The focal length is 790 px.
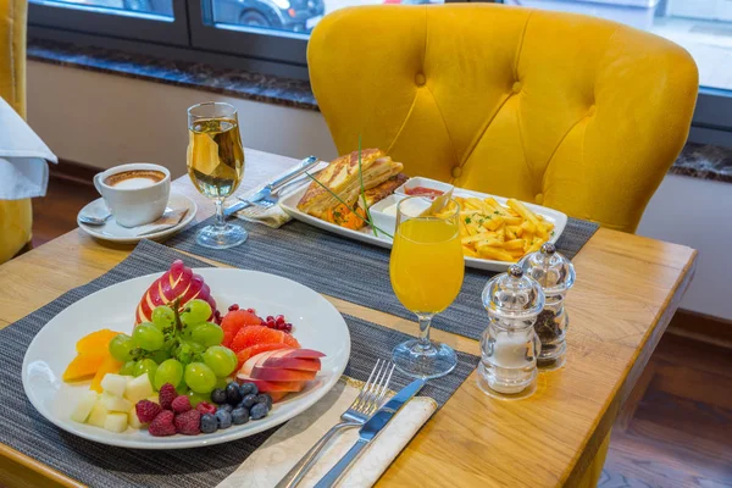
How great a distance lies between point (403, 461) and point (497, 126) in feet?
3.08

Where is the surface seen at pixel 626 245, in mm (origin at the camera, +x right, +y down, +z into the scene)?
(399, 3, 1206)

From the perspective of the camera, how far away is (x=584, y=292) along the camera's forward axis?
1.08m

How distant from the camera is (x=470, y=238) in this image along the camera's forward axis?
45.4 inches

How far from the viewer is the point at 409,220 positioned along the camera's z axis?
0.93m

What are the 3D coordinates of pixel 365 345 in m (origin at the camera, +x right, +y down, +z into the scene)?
(0.00, 0.12, 0.96)

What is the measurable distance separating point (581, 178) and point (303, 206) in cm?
56

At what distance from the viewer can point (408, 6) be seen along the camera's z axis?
1.57 m

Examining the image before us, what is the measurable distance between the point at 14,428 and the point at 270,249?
0.48 meters

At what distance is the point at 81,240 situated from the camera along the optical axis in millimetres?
1229

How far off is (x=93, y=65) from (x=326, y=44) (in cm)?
165

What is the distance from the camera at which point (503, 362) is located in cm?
87

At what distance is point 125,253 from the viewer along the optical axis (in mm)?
1200

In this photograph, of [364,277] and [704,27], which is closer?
[364,277]

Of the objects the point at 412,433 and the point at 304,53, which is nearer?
the point at 412,433

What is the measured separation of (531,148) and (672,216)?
30.0 inches

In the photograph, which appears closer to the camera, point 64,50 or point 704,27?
point 704,27

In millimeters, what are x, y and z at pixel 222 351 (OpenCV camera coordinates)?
(-149, 112, 818)

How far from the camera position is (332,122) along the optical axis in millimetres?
1705

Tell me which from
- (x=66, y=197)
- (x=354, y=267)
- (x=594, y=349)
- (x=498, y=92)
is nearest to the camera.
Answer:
(x=594, y=349)

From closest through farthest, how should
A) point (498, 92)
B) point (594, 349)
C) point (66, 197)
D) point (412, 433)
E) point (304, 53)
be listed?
point (412, 433)
point (594, 349)
point (498, 92)
point (304, 53)
point (66, 197)

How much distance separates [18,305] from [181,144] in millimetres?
1945

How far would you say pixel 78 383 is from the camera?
2.85 feet
